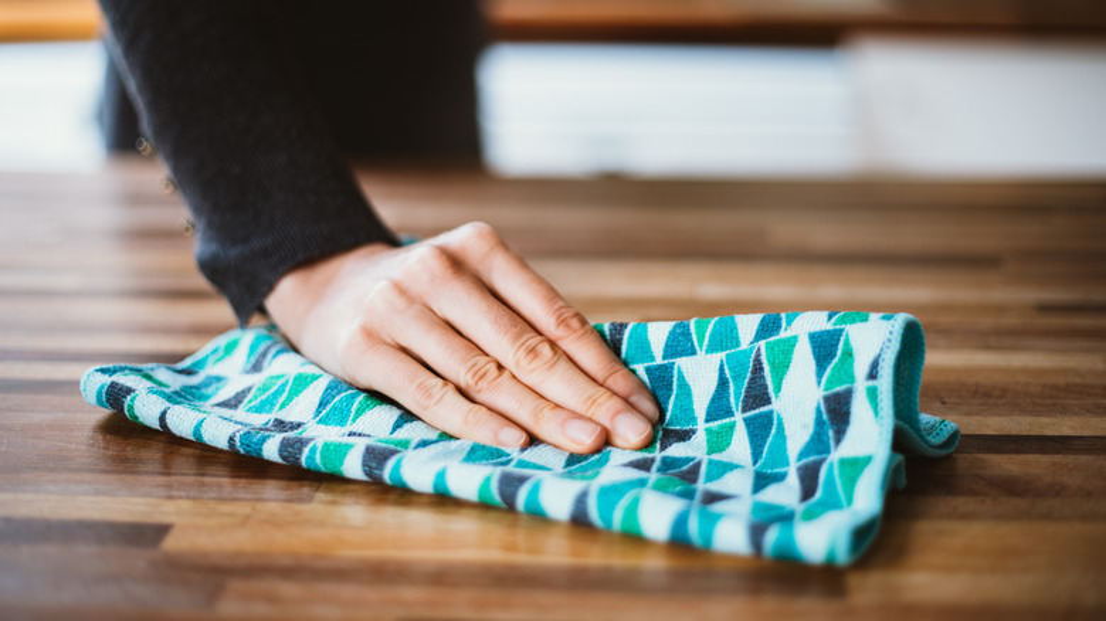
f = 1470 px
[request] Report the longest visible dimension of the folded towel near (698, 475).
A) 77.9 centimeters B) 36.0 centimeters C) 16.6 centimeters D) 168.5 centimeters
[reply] B)
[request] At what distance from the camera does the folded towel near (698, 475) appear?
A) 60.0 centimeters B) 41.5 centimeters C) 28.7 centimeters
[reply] A)
